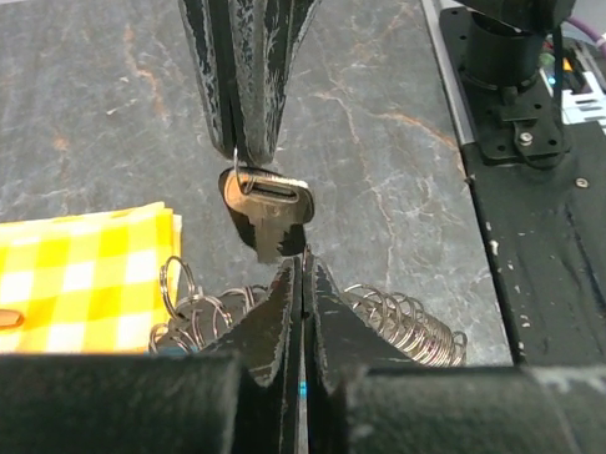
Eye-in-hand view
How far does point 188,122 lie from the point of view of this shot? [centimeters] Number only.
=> 46.1
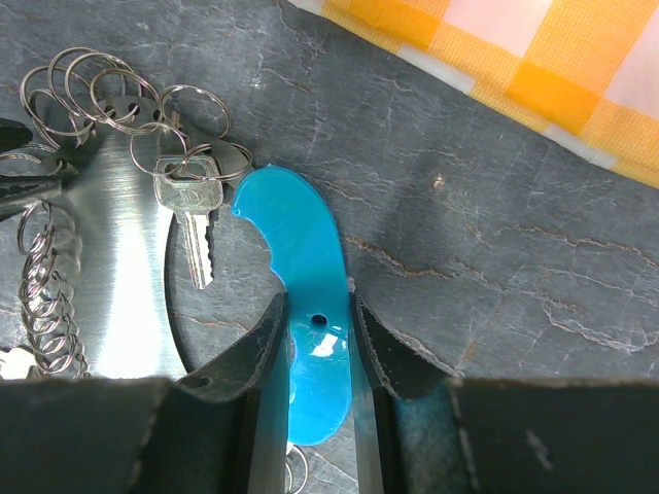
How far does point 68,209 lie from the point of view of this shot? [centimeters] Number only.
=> 15.6
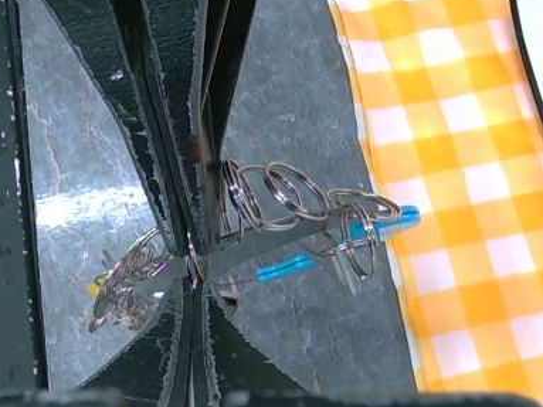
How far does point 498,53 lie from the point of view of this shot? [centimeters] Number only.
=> 40.3
